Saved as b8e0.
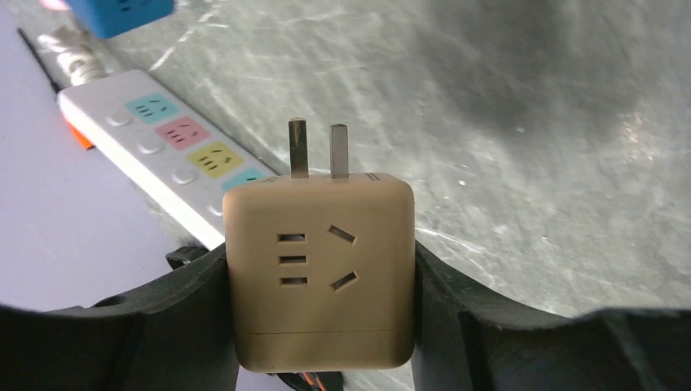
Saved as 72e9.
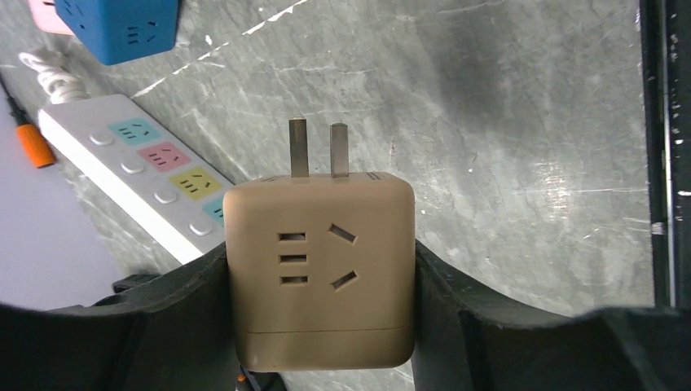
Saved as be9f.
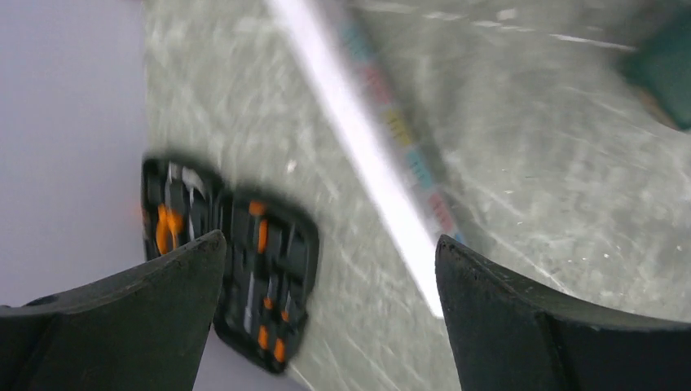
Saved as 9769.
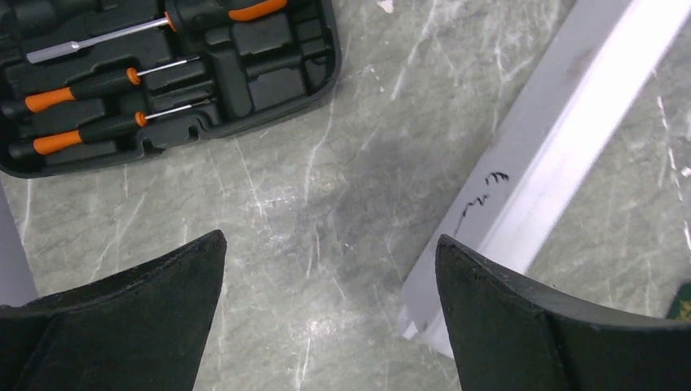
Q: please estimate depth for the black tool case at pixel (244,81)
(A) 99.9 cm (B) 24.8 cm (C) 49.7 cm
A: B
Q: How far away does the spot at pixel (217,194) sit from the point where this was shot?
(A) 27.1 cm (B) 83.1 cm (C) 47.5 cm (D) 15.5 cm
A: A
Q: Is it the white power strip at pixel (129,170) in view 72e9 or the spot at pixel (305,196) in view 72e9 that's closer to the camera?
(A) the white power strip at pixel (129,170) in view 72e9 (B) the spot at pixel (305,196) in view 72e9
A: B
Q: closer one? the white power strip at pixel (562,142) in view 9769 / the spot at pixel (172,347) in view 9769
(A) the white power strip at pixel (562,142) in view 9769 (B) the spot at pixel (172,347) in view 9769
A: B
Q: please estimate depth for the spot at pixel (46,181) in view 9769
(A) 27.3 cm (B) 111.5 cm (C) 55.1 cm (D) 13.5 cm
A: A
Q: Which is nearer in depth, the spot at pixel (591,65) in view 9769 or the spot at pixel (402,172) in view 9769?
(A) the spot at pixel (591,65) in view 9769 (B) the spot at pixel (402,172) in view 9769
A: A
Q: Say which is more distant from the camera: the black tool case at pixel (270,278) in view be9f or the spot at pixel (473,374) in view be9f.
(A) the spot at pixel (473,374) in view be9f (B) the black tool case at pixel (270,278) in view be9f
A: B
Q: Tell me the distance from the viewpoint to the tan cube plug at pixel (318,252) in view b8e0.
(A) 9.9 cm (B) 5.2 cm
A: A
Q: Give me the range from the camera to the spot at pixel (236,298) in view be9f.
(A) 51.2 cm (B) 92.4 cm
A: A
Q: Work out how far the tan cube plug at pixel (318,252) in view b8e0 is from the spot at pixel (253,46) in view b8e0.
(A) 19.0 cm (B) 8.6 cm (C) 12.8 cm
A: A
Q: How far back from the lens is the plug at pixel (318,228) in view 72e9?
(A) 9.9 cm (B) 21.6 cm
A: A
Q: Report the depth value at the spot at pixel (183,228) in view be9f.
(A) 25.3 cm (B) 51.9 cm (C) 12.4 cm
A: B
